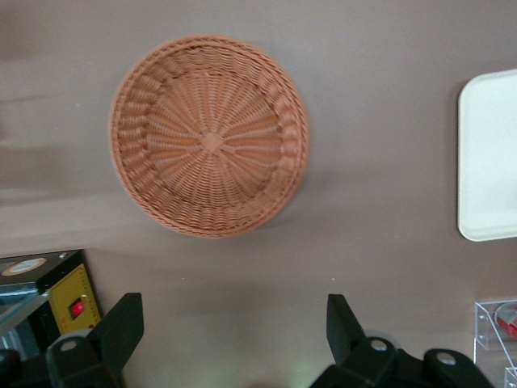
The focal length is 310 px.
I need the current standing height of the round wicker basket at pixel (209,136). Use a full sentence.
The round wicker basket at pixel (209,136) rises 5.7 cm from the table.
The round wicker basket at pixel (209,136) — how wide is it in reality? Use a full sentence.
The real-world width of the round wicker basket at pixel (209,136) is close to 28.9 cm.
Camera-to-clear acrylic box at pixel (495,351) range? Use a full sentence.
The depth of the clear acrylic box at pixel (495,351) is 58.7 cm.
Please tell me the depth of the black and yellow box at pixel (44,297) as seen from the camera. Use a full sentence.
Seen from the camera, the black and yellow box at pixel (44,297) lies at a depth of 46.2 cm.
